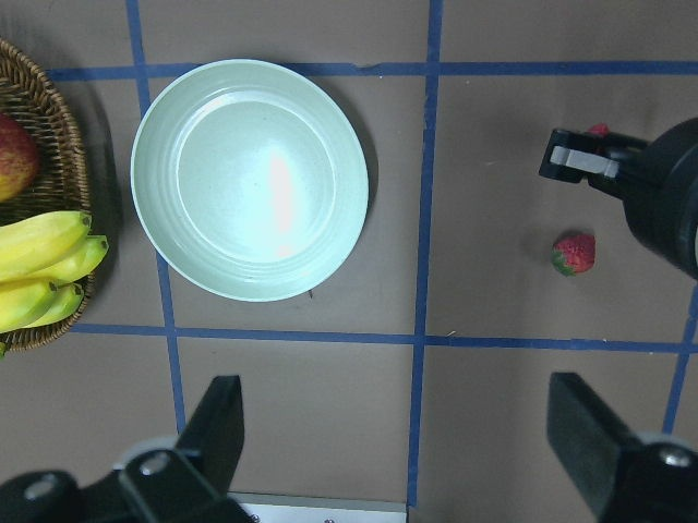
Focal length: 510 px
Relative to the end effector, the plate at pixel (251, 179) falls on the left.
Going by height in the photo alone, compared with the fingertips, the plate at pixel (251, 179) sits higher.
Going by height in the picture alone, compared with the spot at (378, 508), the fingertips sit higher.
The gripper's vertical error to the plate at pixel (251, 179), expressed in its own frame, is 5 cm up.
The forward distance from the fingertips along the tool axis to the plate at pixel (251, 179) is 29 cm.
